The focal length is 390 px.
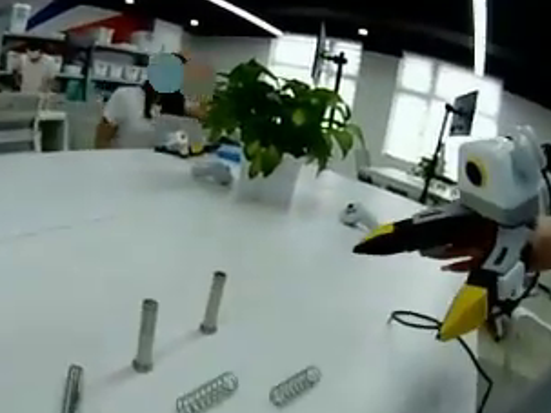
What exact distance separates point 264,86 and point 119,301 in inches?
24.75

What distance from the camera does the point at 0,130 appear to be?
2394mm

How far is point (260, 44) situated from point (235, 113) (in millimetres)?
5977

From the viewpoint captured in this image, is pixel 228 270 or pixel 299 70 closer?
pixel 228 270

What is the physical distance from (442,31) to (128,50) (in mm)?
4351

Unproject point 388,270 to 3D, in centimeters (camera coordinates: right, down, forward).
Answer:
(20.2, 10.3, 65.2)

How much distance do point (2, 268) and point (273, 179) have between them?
2.070ft

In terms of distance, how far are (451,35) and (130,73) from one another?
4517 mm

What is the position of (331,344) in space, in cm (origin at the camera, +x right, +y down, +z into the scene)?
(6.1, 13.5, 36.7)

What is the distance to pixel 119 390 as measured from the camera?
8.98 inches

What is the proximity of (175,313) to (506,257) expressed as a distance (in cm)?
30.6

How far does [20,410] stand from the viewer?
6.96 inches

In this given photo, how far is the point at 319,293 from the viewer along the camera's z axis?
0.482 m

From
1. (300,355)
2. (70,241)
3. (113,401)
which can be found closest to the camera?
(113,401)

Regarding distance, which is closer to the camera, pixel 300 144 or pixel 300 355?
pixel 300 355

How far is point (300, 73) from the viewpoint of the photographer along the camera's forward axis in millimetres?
5955

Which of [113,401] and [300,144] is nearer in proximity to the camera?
[113,401]

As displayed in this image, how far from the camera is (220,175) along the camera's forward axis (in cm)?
101.4

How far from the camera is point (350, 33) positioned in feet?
17.884

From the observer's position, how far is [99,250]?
1.455 ft

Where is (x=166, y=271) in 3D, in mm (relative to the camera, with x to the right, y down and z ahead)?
(-127, 76, 430)

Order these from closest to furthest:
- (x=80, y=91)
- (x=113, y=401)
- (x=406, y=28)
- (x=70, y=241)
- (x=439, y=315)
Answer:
1. (x=113, y=401)
2. (x=70, y=241)
3. (x=439, y=315)
4. (x=80, y=91)
5. (x=406, y=28)

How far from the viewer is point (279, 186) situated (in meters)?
0.896
